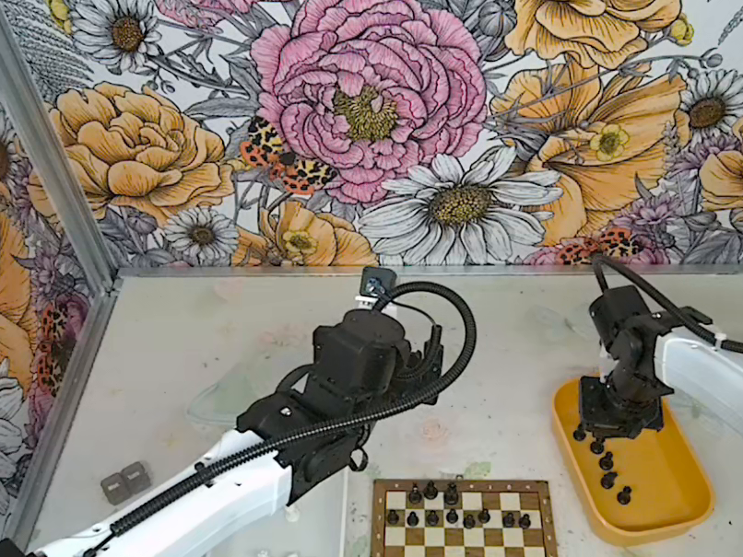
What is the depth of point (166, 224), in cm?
121.0
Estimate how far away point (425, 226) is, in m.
1.22
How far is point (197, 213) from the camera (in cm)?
119.9
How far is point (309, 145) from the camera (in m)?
1.09
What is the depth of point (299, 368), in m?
0.62
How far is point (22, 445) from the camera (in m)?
1.02
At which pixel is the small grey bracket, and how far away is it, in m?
(133, 475), 0.962 m
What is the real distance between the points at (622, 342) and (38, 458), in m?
0.87
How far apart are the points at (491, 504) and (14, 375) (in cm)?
70.8
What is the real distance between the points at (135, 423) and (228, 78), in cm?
52.7
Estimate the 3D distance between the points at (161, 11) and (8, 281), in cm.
43.3
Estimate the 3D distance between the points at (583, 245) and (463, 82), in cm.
39.0
